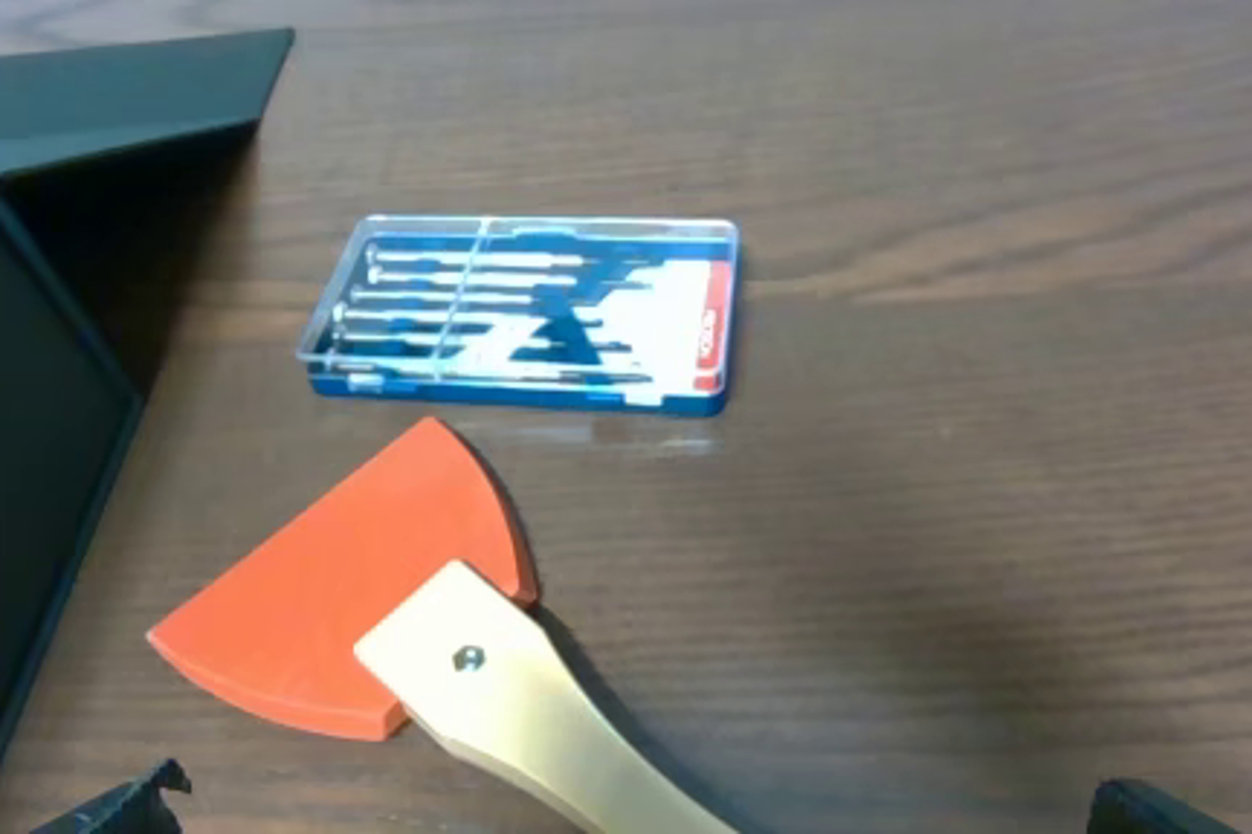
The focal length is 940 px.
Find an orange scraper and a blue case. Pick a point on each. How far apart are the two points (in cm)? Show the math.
Orange scraper: at (357, 632), depth ≈ 23.2 cm
Blue case: at (557, 314), depth ≈ 29.4 cm
Difference in the image plane ≈ 10.2 cm
Depth difference = 29.4 - 23.2 = 6.2 cm
Total distance = √(difference in the image plane² + depth difference²) = √(10.2² + 6.2²) = 11.9 cm
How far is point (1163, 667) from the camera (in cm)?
21.9
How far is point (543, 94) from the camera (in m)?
0.392
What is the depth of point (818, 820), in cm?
20.5
